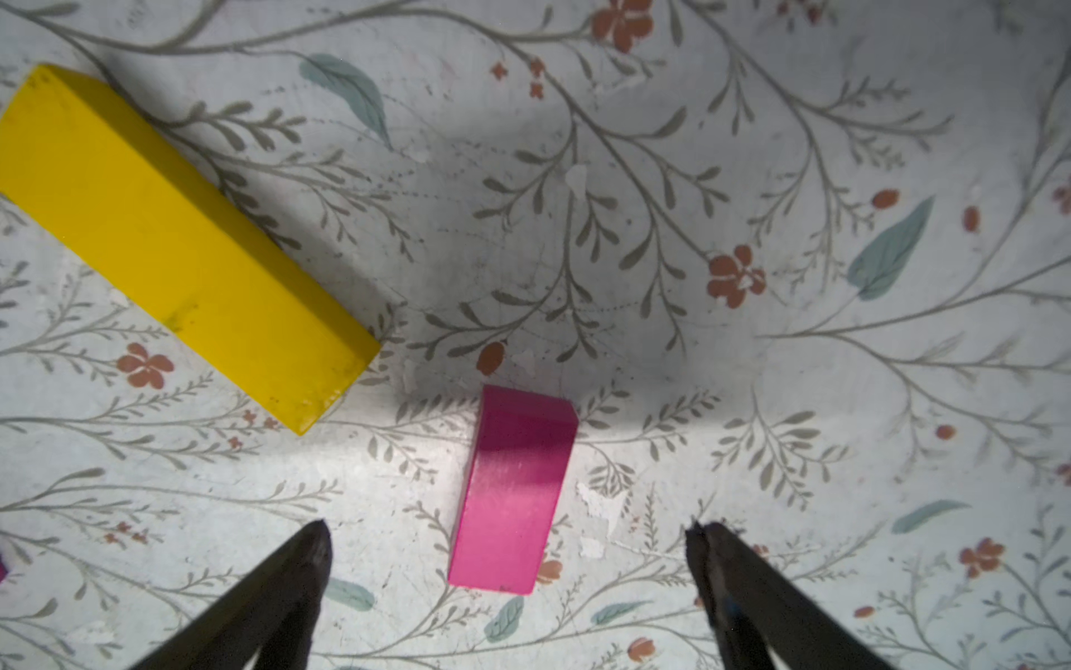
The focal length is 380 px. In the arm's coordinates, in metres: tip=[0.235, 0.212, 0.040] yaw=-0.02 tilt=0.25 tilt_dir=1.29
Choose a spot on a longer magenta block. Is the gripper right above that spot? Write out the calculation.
Longer magenta block: at (526, 434)
Where the gripper would land: (518, 492)
Error right in the picture ≈ 0.003 m
Error up in the picture ≈ 0.018 m
Picture right, in the arm's axes = (cos(yaw), sin(yaw)) = (cos(-0.02), sin(-0.02)) = (1.000, -0.020)
Picture up, in the arm's axes = (-sin(yaw), cos(yaw)) = (0.020, 1.000)
Move = error right · picture right + error up · picture up = 0.003 · (1.000, -0.020) + 0.018 · (0.020, 1.000) = (0.003, 0.018) m
Target = tip + move = (0.235, 0.212) + (0.003, 0.018) = (0.238, 0.230) m
Length of the move = √(0.003² + 0.018²) = 0.018 m
Lined up (within 0.02 m)? 0.018 < 0.02, so yes
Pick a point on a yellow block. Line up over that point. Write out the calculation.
Yellow block: at (95, 175)
Where the gripper would land: (518, 492)
Error right in the picture ≈ -0.097 m
Error up in the picture ≈ 0.083 m
Picture right, in the arm's axes = (cos(yaw), sin(yaw)) = (cos(-0.02), sin(-0.02)) = (1.000, -0.020)
Picture up, in the arm's axes = (-sin(yaw), cos(yaw)) = (0.020, 1.000)
Move = error right · picture right + error up · picture up = -0.097 · (1.000, -0.020) + 0.083 · (0.020, 1.000) = (-0.095, 0.085) m
Target = tip + move = (0.235, 0.212) + (-0.095, 0.085) = (0.140, 0.297) m
Length of the move = √((-0.095)² + 0.085²) = 0.127 m
Lined up to begin with (within 0.02 m)? 0.127 ≥ 0.02, so no
